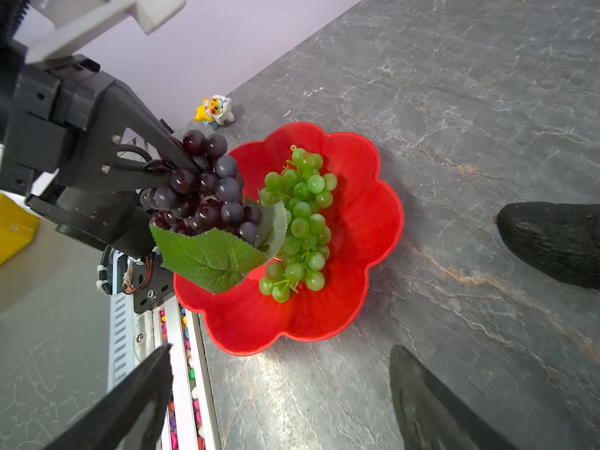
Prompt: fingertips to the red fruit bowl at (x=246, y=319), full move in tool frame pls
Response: 3.0 cm to the left, 11.2 cm down, 12.0 cm forward.

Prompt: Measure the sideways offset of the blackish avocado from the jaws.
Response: 20.3 cm to the right.

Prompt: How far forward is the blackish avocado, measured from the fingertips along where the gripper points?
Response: 8.1 cm.

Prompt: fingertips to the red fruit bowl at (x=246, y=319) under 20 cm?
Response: Yes.

